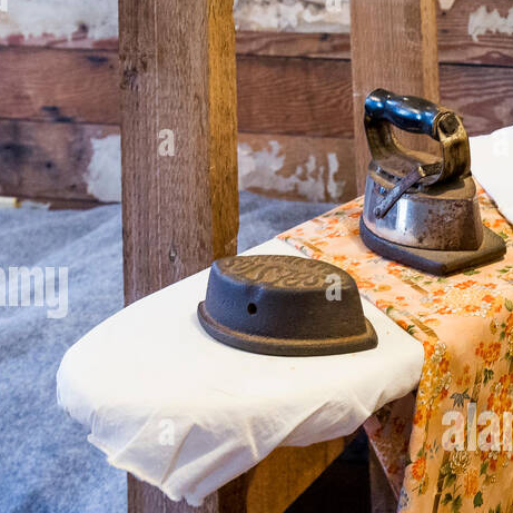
What would you say the width of the small black pressing iron at pixel 423,189 is?
Options: 0.32 metres | 0.12 metres | 0.07 metres | 0.19 metres
0.12 metres
How long does the small black pressing iron at pixel 423,189 measure from end to end?
Options: 0.14 metres | 0.20 metres
0.20 metres
which is deeper the small black pressing iron at pixel 423,189 or the gray felt blanket at pixel 5,444
Options: the small black pressing iron | the gray felt blanket
the gray felt blanket
